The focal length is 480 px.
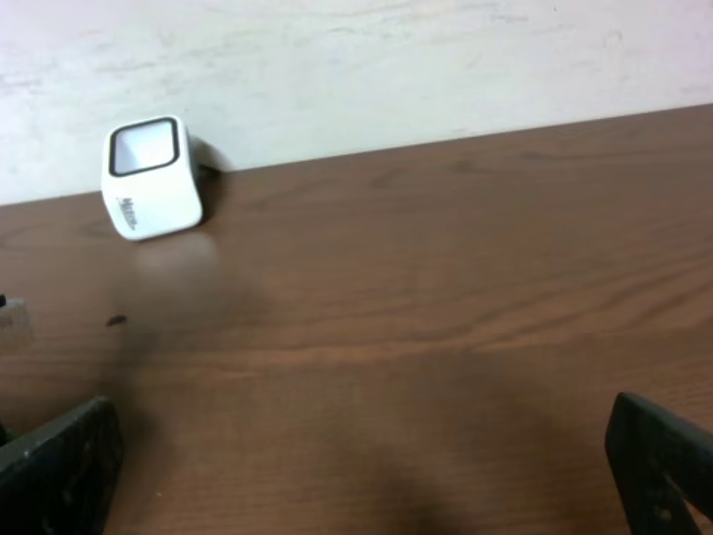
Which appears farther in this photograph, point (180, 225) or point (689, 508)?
point (180, 225)

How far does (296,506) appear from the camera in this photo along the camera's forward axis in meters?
0.24

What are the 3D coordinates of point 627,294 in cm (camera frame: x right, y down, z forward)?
(18.2, 1.8, 32.2)

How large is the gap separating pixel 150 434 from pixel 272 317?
11.4 cm

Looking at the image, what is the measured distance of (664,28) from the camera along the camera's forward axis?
1.667 ft

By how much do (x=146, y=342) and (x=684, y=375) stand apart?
35.4 cm

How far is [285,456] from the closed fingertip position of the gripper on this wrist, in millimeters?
187

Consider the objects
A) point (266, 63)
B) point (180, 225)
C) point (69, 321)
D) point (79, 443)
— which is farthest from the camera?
point (266, 63)

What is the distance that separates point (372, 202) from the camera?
482 mm

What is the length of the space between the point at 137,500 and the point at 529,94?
1.762 ft

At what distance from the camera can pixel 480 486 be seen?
234 millimetres

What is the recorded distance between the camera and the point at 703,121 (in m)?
0.52

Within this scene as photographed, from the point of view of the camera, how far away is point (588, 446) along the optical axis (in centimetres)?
24.1

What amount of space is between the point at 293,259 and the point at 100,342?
16.5 cm

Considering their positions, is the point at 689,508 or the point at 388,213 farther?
the point at 388,213

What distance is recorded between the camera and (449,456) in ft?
0.81

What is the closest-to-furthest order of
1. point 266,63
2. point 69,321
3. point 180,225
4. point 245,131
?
point 69,321
point 180,225
point 266,63
point 245,131

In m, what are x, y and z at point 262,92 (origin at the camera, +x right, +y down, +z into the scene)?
(-0.108, -0.200, 0.550)

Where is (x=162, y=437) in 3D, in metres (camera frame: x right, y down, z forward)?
(-0.116, 0.102, 0.288)

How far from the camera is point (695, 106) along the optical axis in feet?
1.81

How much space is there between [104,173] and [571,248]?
17.16 inches

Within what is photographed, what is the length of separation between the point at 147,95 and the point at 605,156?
506 mm

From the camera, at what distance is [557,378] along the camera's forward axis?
27.7cm

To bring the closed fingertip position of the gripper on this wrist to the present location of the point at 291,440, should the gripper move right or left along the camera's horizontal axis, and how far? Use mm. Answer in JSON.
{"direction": "left", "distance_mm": 37}

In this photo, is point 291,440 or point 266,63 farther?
point 266,63

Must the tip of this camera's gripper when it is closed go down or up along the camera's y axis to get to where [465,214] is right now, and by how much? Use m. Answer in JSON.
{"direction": "up", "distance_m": 0.082}

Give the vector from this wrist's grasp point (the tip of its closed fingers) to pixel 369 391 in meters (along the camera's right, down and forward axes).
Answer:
(0.007, 0.040, 0.197)
